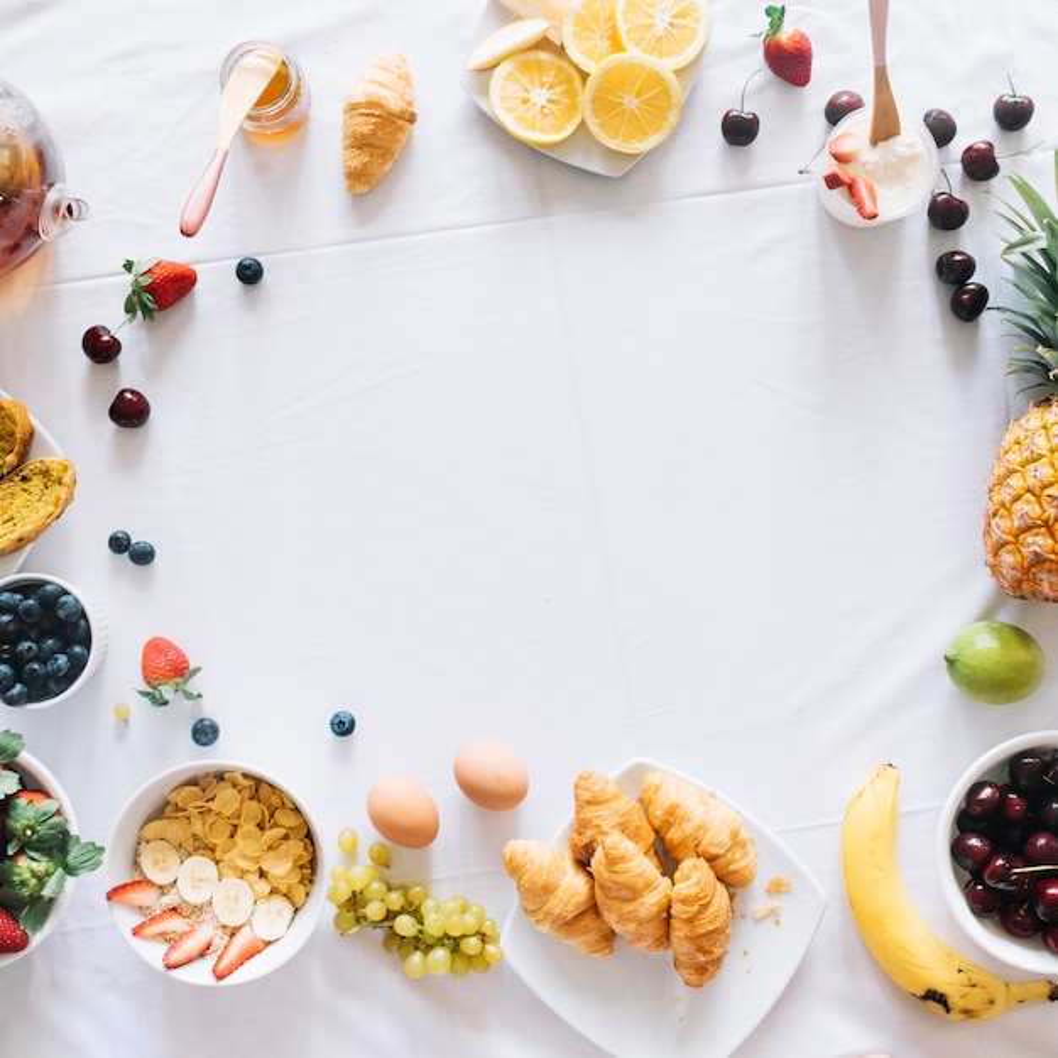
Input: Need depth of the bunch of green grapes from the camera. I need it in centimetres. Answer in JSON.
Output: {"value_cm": 116.5}
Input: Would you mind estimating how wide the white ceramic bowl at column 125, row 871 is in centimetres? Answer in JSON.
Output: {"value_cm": 15.0}
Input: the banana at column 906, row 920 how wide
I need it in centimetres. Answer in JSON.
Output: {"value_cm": 4.2}
